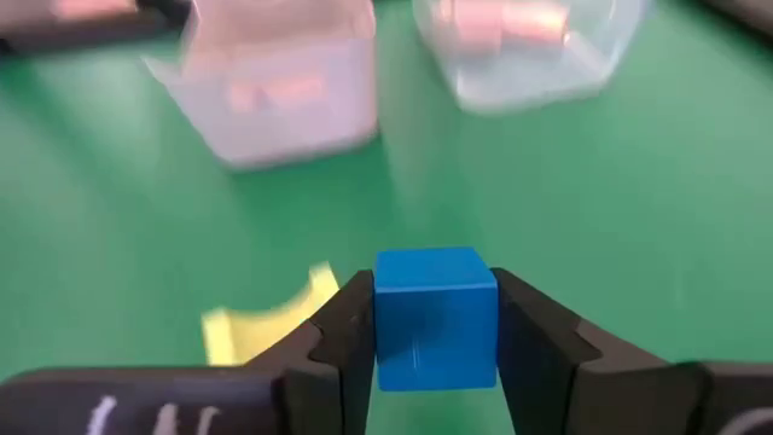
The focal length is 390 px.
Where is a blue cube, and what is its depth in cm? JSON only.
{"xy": [435, 317], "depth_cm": 8.9}
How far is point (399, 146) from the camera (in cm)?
27.8
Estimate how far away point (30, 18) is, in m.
0.462
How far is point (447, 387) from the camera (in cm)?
9.4
